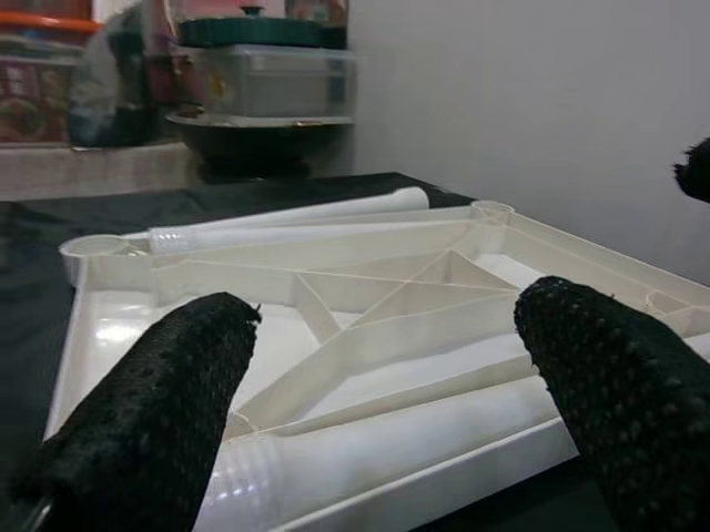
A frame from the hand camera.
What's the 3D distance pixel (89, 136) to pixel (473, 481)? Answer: Roughly 116.2 centimeters.
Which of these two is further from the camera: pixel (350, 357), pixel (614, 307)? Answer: Pixel (350, 357) is the more distant one.
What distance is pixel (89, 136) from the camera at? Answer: Roughly 105.4 centimeters from the viewpoint.
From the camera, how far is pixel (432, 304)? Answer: It's 36.9 centimeters away.
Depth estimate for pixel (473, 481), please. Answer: I'd say 19.8 centimeters.
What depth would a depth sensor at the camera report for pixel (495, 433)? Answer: Estimated at 21.1 centimeters.
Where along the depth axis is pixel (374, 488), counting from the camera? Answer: That's 17.6 centimeters.
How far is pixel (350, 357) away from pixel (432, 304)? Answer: ~10.4 centimeters
